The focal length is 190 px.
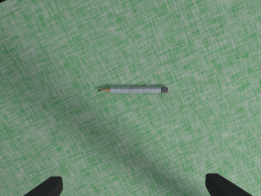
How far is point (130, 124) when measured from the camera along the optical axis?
1.225 ft

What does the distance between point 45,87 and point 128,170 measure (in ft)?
0.75

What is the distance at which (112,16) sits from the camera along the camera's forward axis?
341mm

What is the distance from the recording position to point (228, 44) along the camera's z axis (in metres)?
0.36

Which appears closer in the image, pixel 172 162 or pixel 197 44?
pixel 197 44

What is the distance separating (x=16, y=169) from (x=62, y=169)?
8.9 centimetres

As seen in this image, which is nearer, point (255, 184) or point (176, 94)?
point (176, 94)

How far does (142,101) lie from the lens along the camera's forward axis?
1.205ft

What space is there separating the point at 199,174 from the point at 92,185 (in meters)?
0.22

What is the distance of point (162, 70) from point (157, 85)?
0.093 feet

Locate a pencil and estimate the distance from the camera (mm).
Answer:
(135,90), 354 mm

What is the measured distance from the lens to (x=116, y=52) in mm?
351

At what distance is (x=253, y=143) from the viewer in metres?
0.39

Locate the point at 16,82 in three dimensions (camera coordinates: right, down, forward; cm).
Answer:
(-20.8, -2.7, 35.3)

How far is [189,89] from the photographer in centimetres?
36.7

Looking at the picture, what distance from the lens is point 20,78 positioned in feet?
1.15

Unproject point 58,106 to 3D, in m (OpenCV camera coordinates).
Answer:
(-0.134, 0.016, 0.362)

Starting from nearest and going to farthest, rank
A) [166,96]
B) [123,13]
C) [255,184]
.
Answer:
[123,13] → [166,96] → [255,184]
